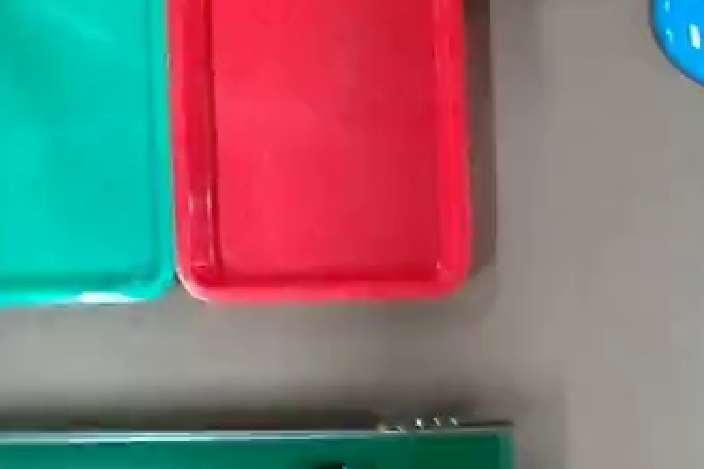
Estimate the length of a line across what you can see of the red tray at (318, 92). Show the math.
True size ≈ 25.9 cm
Opposite edges: (173, 115), (464, 104)
Size in the image = √((464 - 173)² + (115 - 104)²) = 291 px
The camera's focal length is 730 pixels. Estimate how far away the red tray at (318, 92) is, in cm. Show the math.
Distance from the camera = focal length · true size / size in the image = 730 · 25.9 / 291 = 65.0 cm
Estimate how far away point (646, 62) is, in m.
0.628
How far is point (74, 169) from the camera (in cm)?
69.1
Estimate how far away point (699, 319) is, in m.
0.625
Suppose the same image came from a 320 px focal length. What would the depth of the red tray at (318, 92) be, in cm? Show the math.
Distance from the camera = focal length · true size / size in the image = 320 · 25.9 / 291 = 28.5 cm
